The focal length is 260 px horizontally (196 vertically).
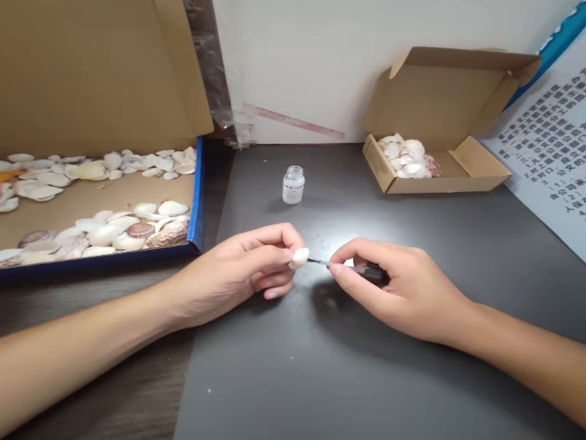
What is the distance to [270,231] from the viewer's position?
222 mm

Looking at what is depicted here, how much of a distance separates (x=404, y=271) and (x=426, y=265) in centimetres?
2.1

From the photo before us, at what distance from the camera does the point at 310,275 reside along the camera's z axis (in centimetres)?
26.9

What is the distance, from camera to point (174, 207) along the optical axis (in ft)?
1.016

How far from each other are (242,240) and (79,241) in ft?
0.586

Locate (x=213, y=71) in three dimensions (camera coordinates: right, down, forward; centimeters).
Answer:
(-9.0, -22.2, 27.4)

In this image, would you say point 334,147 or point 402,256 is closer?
point 402,256

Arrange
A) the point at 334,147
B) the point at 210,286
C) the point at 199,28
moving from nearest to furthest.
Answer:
the point at 210,286 → the point at 199,28 → the point at 334,147

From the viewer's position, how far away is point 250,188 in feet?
1.122

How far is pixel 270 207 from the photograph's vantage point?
327 millimetres

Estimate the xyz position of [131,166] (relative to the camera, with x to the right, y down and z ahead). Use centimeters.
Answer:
(-20.9, -9.4, 34.8)

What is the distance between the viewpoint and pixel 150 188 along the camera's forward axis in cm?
33.4

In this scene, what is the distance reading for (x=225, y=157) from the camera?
0.375 m

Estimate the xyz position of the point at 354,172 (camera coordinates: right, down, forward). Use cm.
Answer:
(9.2, -9.3, 37.5)

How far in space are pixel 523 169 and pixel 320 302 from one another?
36.9 cm

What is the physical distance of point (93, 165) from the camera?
338mm

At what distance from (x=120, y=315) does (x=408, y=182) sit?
13.55 inches

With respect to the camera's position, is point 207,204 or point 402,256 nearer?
point 402,256

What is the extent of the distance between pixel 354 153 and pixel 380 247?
0.884 feet

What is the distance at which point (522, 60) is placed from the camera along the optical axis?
25.2 centimetres

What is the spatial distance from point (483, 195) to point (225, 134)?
0.404m

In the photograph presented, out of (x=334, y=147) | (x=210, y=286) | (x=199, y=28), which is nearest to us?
(x=210, y=286)

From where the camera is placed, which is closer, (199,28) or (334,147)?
(199,28)
